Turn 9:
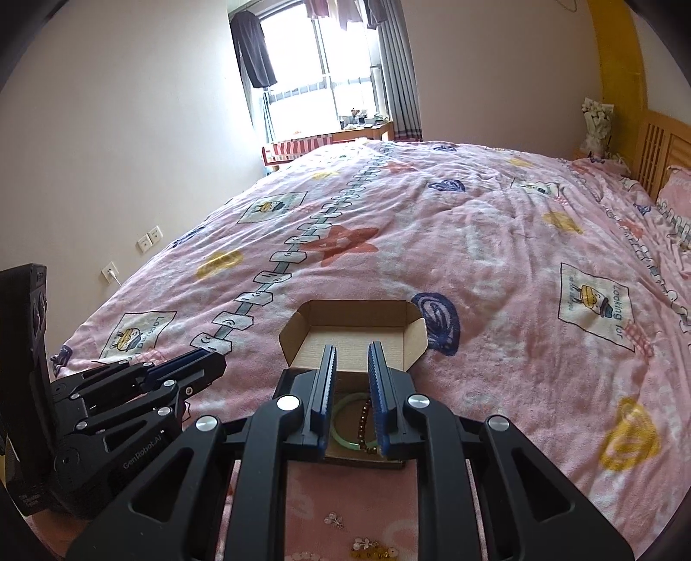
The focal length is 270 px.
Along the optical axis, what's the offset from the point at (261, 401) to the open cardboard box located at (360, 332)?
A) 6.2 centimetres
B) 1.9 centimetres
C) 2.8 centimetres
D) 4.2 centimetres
A) 6.2 centimetres

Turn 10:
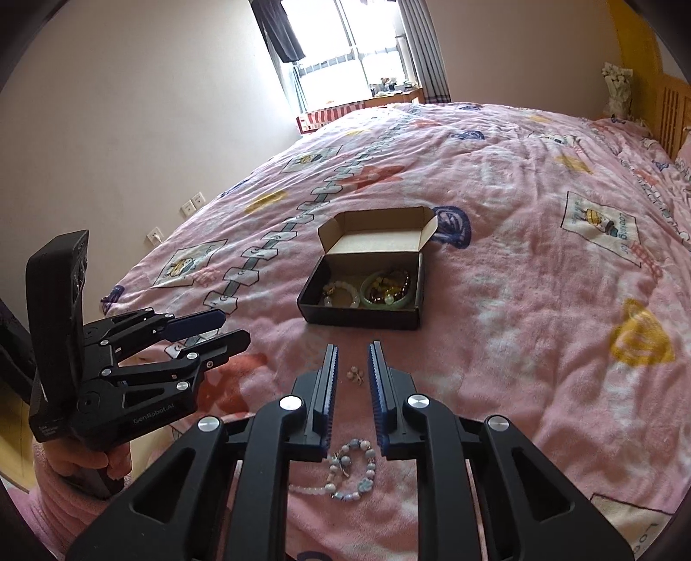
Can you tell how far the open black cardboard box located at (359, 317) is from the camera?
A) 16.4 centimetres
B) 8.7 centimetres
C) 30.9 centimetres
C) 30.9 centimetres

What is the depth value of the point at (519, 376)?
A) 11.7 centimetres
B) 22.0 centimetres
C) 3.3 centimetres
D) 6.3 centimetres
B) 22.0 centimetres

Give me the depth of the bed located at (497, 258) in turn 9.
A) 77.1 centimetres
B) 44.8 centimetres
B) 44.8 centimetres

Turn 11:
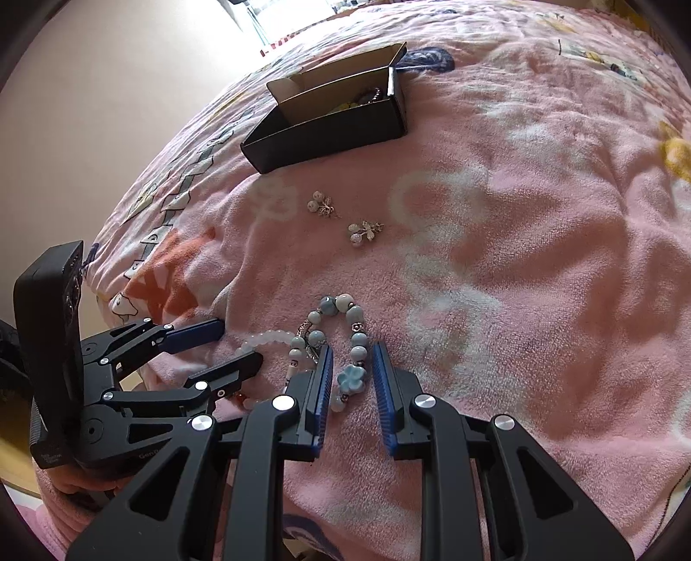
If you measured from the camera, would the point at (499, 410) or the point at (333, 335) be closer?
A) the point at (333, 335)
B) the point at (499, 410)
B) the point at (499, 410)

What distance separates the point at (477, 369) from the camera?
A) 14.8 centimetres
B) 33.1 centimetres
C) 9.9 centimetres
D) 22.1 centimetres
C) 9.9 centimetres

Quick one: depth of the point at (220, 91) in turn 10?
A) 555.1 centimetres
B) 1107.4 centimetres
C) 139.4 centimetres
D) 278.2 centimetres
C) 139.4 centimetres

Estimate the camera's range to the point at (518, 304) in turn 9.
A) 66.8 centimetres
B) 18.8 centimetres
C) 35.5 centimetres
C) 35.5 centimetres

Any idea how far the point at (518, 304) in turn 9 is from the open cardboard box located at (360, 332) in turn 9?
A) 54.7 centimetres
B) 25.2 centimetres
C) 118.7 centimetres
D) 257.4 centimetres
B) 25.2 centimetres

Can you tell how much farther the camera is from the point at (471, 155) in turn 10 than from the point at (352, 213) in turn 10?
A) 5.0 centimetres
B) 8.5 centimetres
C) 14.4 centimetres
C) 14.4 centimetres

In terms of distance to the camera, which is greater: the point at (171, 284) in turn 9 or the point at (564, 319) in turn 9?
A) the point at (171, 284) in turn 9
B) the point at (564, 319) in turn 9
A) the point at (171, 284) in turn 9

